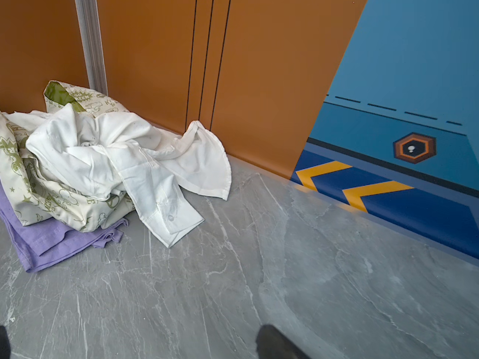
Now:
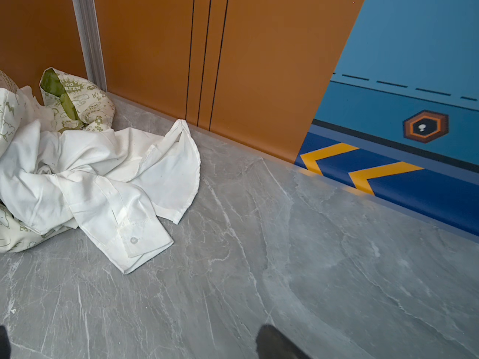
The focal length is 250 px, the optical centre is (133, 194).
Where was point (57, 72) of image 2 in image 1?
[63, 85]
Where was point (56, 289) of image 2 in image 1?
[55, 298]
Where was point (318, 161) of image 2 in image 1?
[313, 178]
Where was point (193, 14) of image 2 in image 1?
[193, 34]
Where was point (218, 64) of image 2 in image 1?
[217, 82]
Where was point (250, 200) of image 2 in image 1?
[247, 215]
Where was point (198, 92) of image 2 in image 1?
[198, 108]
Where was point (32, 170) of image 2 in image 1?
moved
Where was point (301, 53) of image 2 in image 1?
[296, 75]
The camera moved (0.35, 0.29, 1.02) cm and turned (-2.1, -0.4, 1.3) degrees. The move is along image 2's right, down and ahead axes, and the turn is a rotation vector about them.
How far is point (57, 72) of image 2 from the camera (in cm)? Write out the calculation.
Match in image 1: (63, 85)
Lens distortion: small, but non-square pixels can throw off triangulation
Depth ~ 69.3 cm
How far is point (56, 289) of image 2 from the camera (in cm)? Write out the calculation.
Match in image 1: (55, 298)
Lens distortion: small, but non-square pixels can throw off triangulation
Depth ~ 35.9 cm
